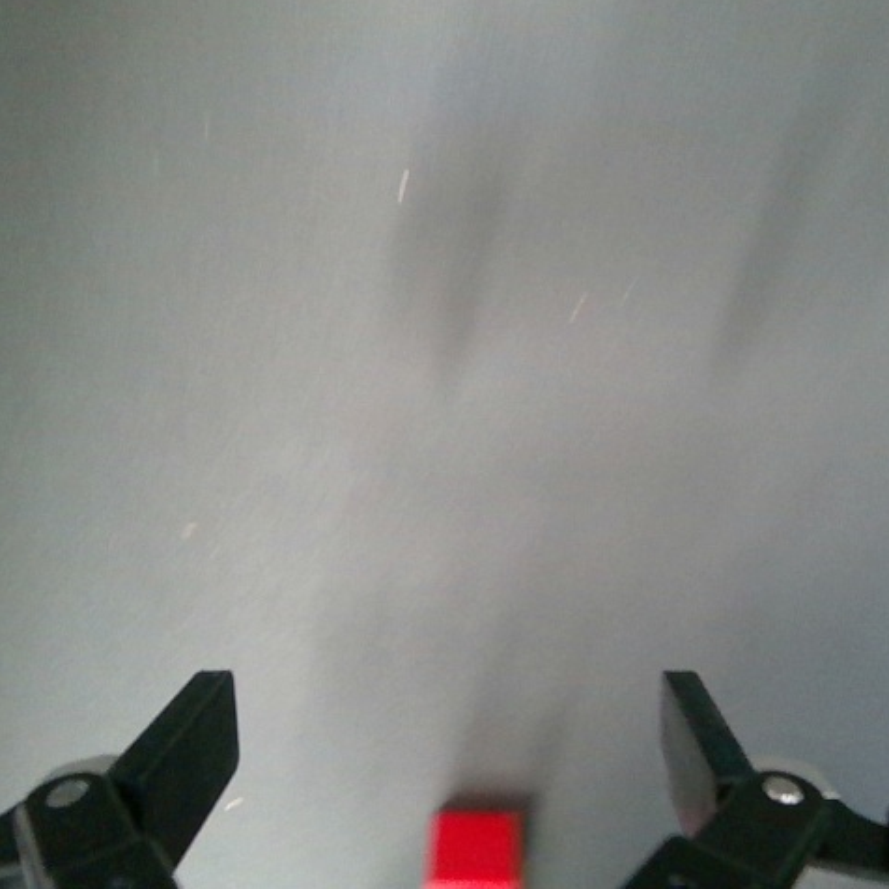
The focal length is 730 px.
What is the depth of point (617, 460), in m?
0.261
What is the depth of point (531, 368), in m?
0.251
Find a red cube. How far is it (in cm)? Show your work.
Location: (473, 843)
Endpoints: (430, 848), (520, 848)
Apparent span = 520 − 430 = 90 px
True span ≈ 3.7 cm
Distance = focal length × true span ÷ apparent span = 730 × 3.7 ÷ 90 = 30.0 cm
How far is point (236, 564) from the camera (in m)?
0.272
